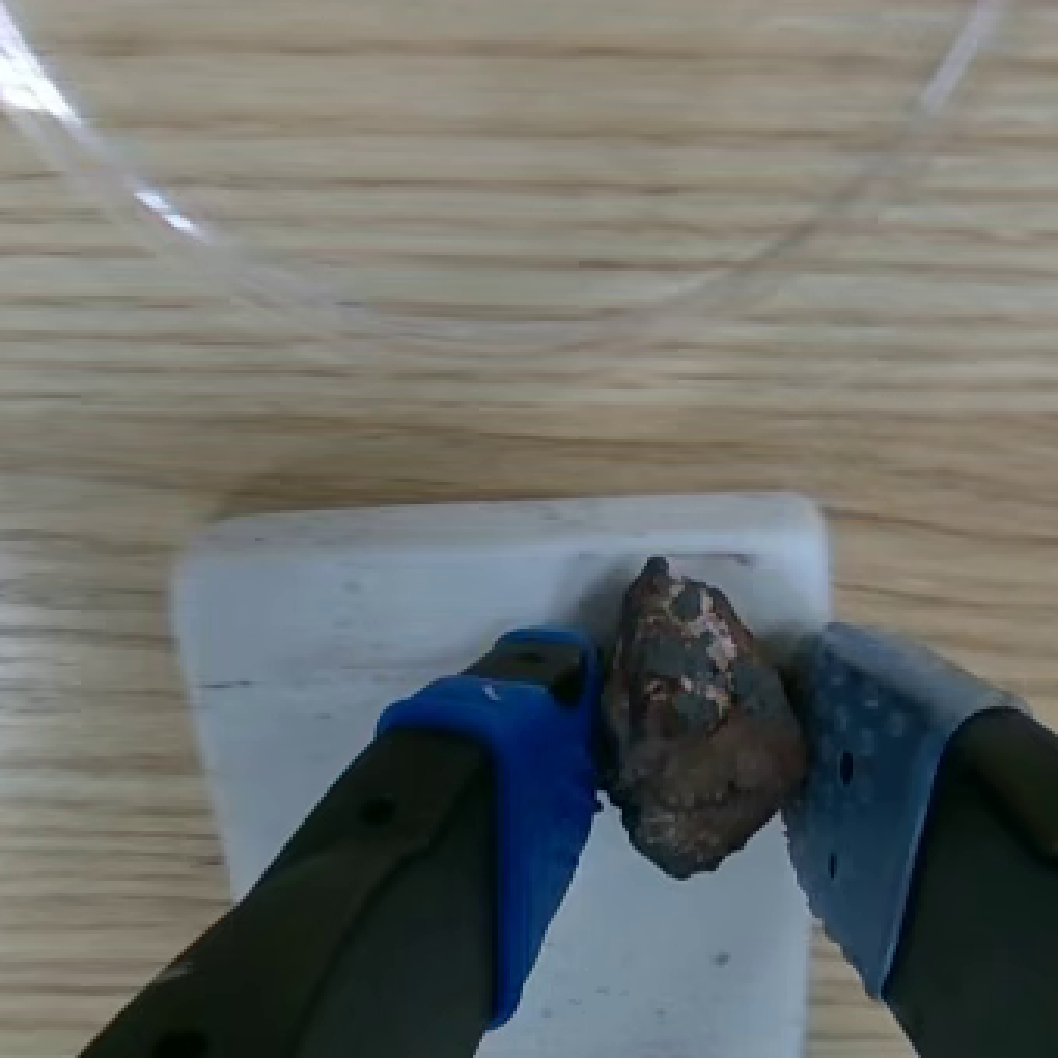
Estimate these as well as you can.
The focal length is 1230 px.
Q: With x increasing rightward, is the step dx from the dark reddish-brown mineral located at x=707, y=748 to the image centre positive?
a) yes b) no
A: b
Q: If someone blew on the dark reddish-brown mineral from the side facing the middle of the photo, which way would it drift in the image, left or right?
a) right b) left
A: a
